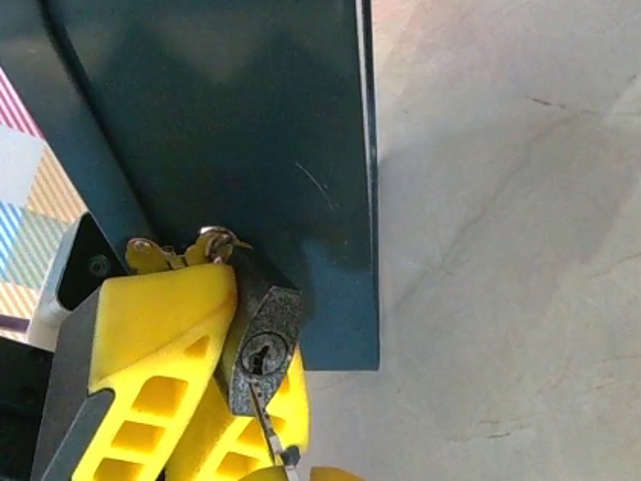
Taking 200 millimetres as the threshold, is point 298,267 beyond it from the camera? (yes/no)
No
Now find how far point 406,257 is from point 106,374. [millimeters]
Approximately 158 millimetres
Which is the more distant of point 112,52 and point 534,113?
Point 534,113
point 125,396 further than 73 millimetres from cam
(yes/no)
Yes
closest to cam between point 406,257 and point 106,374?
Point 106,374
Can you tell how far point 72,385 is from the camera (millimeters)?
Approximately 134 millimetres
